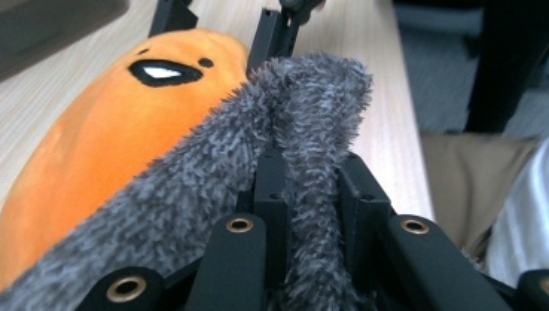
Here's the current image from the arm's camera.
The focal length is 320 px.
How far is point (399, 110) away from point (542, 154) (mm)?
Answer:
~161 millimeters
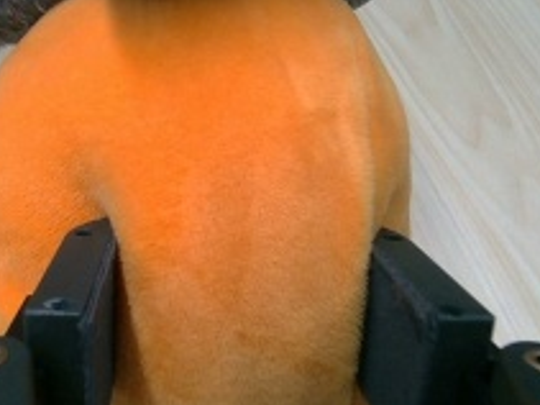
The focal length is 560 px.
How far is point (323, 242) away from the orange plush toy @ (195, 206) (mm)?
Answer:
~20 millimeters
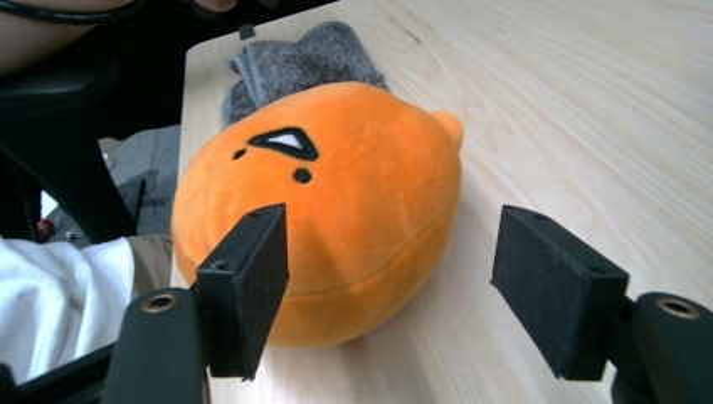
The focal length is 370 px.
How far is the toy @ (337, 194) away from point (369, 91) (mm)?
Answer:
~62 millimeters
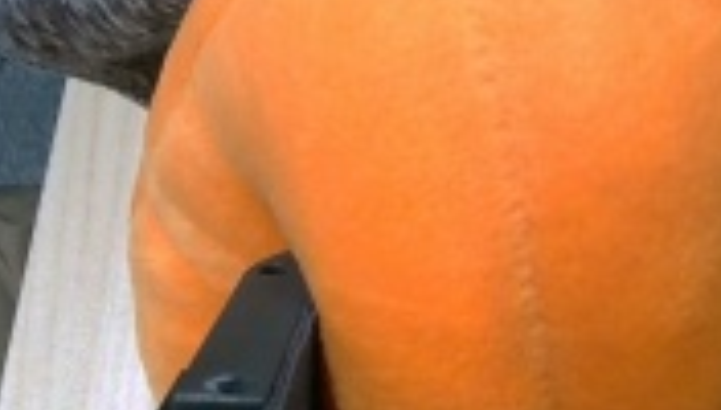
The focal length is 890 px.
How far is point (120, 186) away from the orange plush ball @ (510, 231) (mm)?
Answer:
~193 millimeters
